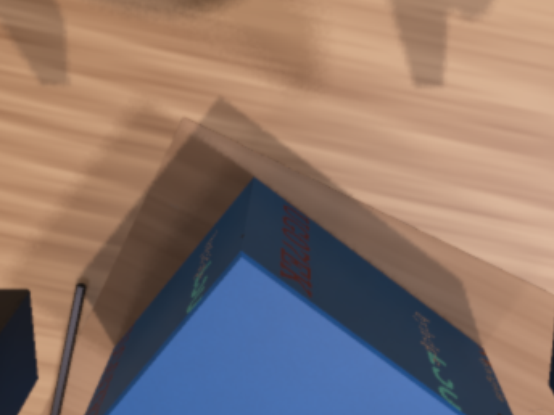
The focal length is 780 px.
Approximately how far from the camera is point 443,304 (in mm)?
226

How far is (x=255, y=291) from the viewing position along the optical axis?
0.168 m

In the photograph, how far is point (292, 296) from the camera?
0.551ft

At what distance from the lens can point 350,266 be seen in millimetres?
207

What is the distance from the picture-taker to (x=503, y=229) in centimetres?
21.8

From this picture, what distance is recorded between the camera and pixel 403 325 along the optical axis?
0.648 ft

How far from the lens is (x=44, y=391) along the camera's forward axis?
0.787ft

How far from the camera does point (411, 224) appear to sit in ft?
0.716
